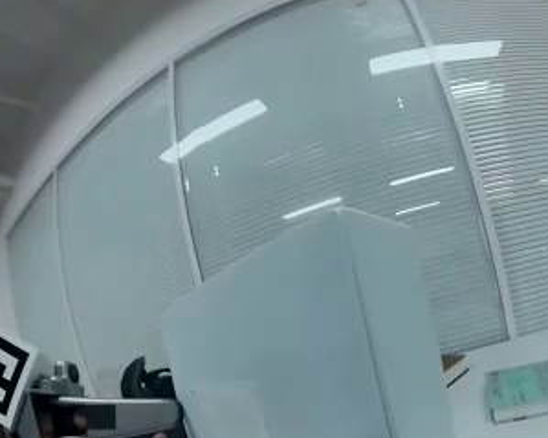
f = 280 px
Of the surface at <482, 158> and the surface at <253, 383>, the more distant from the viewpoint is the surface at <482, 158>.
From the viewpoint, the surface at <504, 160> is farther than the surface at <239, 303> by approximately 64cm.
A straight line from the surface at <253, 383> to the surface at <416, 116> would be 107cm long.
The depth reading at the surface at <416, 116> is 95cm.
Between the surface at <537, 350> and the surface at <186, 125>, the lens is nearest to the surface at <537, 350>.
